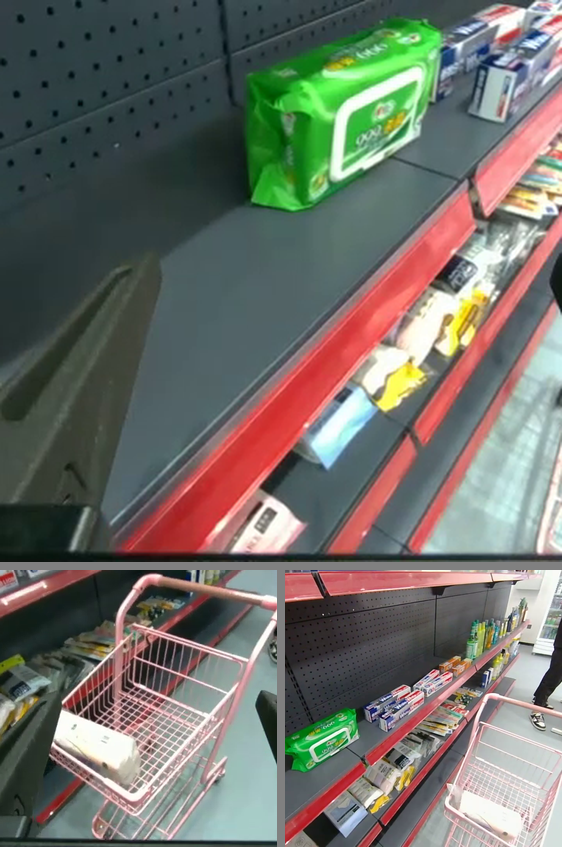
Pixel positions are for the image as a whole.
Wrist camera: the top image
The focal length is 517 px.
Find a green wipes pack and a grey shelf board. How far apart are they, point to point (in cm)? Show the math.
Green wipes pack: at (339, 110), depth ≈ 39.2 cm
Grey shelf board: at (275, 297), depth ≈ 36.5 cm
Offset across the image ≈ 15.0 cm
Depth offset = 39.2 - 36.5 = 2.7 cm
Total distance = sqrt(offset across the image^2 + depth offset^2) = sqrt(15.0^2 + 2.7^2) = 15.2 cm
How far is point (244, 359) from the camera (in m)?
0.33
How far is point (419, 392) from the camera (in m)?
0.80
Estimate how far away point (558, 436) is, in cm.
129.4
